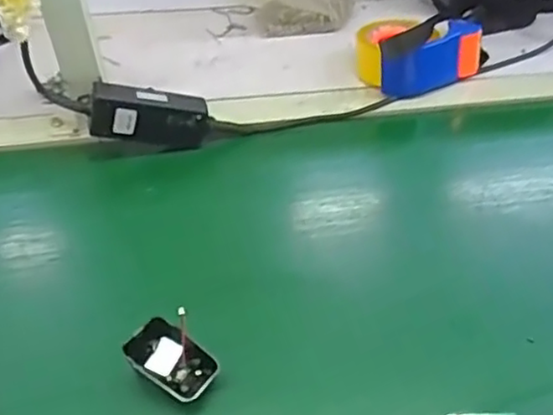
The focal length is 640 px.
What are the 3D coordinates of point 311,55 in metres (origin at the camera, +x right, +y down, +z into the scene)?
(0.050, -0.207, 0.893)

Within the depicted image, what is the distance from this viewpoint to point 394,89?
2.660ft

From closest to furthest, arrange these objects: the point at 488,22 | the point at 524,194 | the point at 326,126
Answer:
1. the point at 524,194
2. the point at 326,126
3. the point at 488,22

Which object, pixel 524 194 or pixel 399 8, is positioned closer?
pixel 524 194

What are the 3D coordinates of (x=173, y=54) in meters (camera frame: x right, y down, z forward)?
(-0.131, -0.200, 0.887)

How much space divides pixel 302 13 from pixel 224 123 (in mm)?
273

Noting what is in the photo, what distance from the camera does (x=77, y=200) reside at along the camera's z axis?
0.756 metres

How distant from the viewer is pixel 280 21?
3.003ft

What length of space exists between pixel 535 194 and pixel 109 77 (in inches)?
21.23

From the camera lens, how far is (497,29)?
0.917 meters

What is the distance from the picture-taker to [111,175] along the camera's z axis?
767 millimetres

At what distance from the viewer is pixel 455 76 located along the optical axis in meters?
0.803

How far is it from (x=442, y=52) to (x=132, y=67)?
0.393 meters

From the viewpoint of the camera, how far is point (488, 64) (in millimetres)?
849

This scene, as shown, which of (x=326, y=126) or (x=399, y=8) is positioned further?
(x=399, y=8)

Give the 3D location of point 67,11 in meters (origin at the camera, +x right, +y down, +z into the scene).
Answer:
(-0.200, -0.190, 0.675)

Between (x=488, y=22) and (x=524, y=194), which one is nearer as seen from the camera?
(x=524, y=194)

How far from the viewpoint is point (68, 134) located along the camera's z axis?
760 millimetres

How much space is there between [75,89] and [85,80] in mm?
13

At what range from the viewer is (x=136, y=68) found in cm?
86.2

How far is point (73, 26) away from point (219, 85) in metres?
0.223

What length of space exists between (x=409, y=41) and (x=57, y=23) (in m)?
0.382

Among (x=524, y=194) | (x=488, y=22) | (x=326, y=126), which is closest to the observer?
(x=524, y=194)
